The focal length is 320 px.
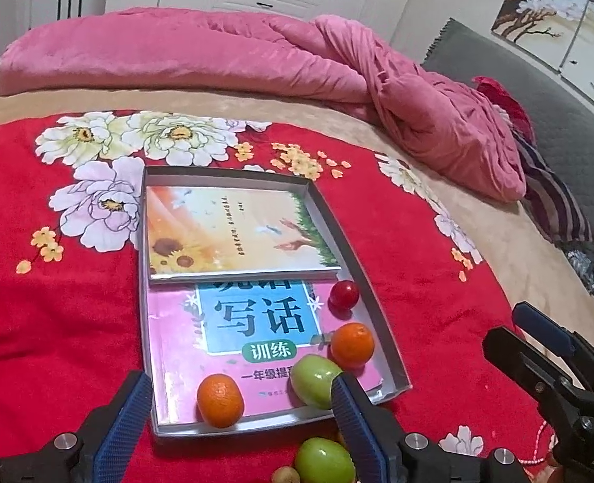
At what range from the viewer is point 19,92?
1.493ft

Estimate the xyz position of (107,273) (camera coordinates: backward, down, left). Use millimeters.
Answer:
(-256, 25, 172)

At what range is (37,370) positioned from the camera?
180 millimetres

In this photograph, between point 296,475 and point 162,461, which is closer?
point 162,461

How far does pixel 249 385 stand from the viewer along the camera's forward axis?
24.0cm

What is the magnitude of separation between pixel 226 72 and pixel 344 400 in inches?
27.60

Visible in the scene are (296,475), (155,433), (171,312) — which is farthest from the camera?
(171,312)

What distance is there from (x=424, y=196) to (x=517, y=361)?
0.50 m

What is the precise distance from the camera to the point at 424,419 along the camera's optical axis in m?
0.27

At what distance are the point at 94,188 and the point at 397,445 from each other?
1.257ft

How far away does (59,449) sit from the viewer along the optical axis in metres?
0.05

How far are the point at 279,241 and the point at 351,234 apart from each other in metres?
0.12

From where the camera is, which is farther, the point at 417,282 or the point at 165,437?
the point at 417,282

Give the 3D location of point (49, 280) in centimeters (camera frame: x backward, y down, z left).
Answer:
(-22.2, 2.7, 21.8)

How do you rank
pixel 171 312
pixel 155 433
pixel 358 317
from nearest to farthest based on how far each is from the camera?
1. pixel 155 433
2. pixel 171 312
3. pixel 358 317

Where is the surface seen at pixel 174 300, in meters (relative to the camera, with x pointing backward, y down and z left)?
(-0.269, 0.052, 0.109)

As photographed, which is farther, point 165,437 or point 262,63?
point 262,63

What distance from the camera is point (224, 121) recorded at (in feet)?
1.71

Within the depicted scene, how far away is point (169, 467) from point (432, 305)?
0.36 meters

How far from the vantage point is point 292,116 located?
67.0cm

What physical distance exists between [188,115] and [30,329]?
16.62 inches

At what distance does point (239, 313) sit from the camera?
28.5cm

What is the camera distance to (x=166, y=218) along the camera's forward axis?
1.062ft
